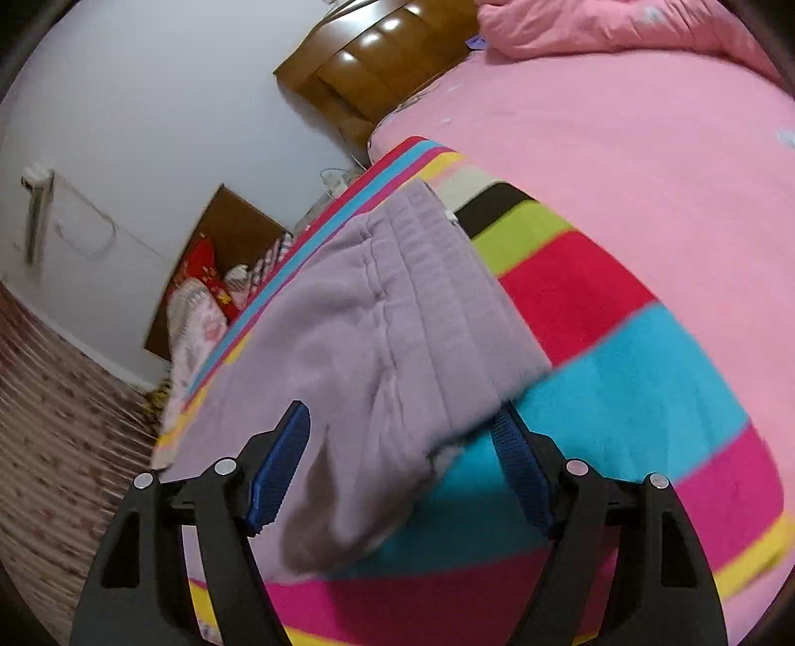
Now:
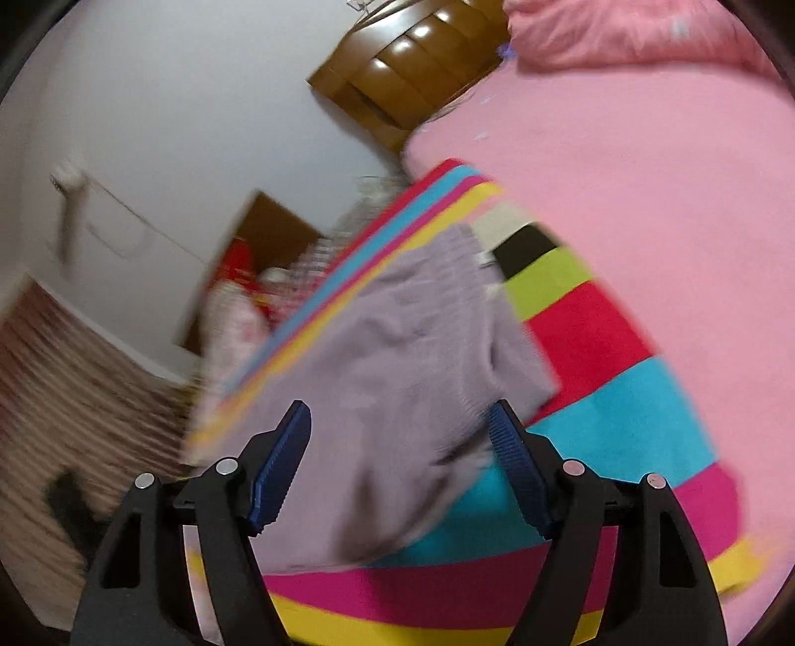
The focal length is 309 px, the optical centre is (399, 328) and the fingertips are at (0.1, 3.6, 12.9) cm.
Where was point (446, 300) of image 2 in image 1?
[409, 257]
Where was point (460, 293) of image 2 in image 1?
[426, 248]
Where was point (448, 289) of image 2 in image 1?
[410, 246]
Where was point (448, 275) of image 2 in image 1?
[409, 232]
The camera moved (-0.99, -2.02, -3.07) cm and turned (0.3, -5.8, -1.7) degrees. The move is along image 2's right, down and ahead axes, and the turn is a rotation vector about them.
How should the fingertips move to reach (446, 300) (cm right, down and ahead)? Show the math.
In image 1: (409, 257)
Lens distortion: small
Without the rotation = (409, 257) rotated by (-0.3, 5.8, 1.7) degrees = (443, 259)
Disparity in y = 259 - 300 = -41 px
Pixels from centre = 259 - 328 = -69 px
Depth = (focal length × move down - pixels from centre × move ahead) / disparity = (309 × (-2.02) - (-69) × (-3.07)) / (-41) = (-624.18 - 211.83) / (-41) = -836.01 / (-41) = 20.4 cm
Right of the camera = (x - centre x) × depth / focal length = (446 - 399) × 20.4 / 309 = 3.1 cm
Down from the camera = (y - centre y) × depth / focal length = (300 - 328) × 20.4 / 309 = -1.8 cm
Offset = (right, down, depth) - fingertips = (3.1, -1.8, 20.4) - (0.1, 3.6, 12.9) = (3.0, -5.4, 7.5) cm
Is that point where the fingertips would close? no
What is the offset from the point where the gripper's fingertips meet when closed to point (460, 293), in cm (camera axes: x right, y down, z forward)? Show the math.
In image 1: (426, 248)
Lens distortion: small
Without the rotation = (426, 248) rotated by (-0.3, 5.8, 1.7) degrees = (460, 250)
Disparity in y = 250 - 293 = -43 px
Pixels from centre = 250 - 328 = -78 px
Depth = (focal length × move down - pixels from centre × move ahead) / disparity = (309 × (-2.02) - (-78) × (-3.07)) / (-43) = (-624.18 - 239.46) / (-43) = -863.64 / (-43) = 20.1 cm
Right of the camera = (x - centre x) × depth / focal length = (460 - 399) × 20.1 / 309 = 4.0 cm
Down from the camera = (y - centre y) × depth / focal length = (293 - 328) × 20.1 / 309 = -2.3 cm
Offset = (right, down, depth) - fingertips = (4.0, -2.3, 20.1) - (0.1, 3.6, 12.9) = (3.9, -5.9, 7.2) cm
Is that point where the fingertips would close? no
